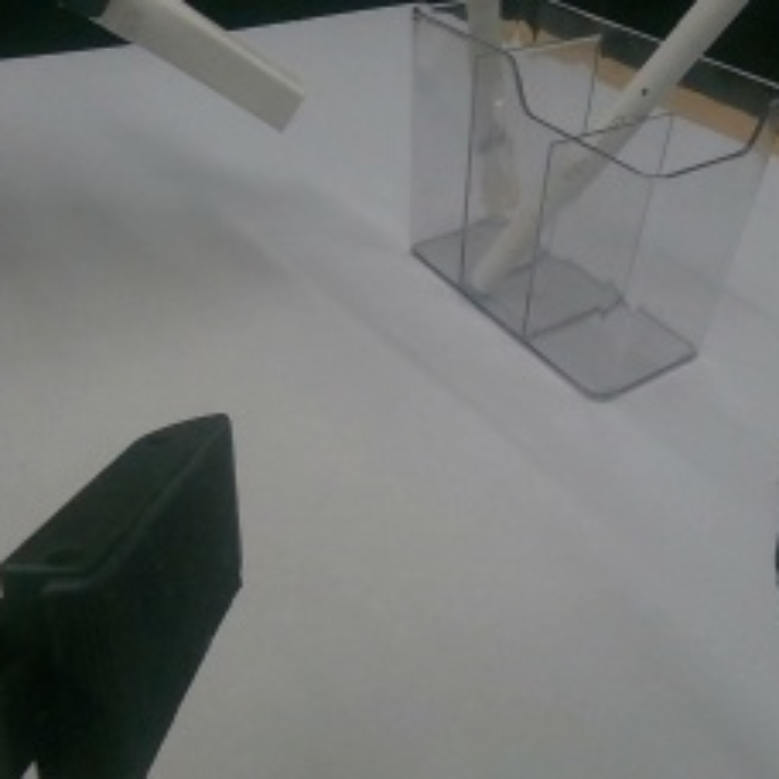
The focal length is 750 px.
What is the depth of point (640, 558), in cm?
21.7
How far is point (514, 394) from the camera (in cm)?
26.9
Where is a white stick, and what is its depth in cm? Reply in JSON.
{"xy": [664, 66], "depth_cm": 24.6}
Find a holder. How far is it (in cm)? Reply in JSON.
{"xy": [606, 292], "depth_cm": 24.0}
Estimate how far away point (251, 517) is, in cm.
22.1
